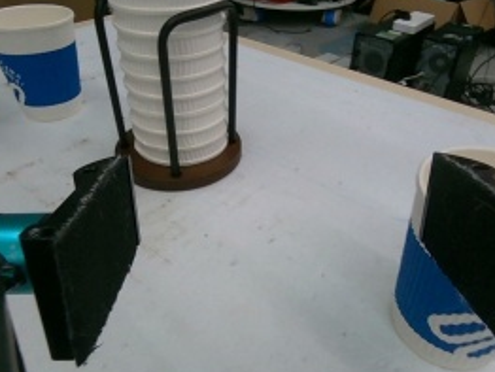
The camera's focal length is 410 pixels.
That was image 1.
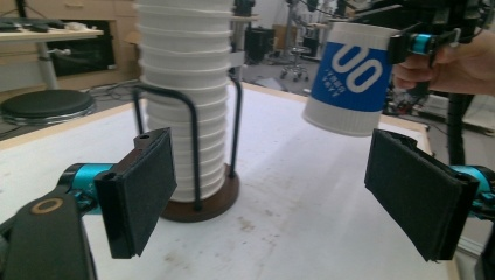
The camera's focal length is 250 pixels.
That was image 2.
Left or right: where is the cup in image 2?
right
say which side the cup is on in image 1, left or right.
left
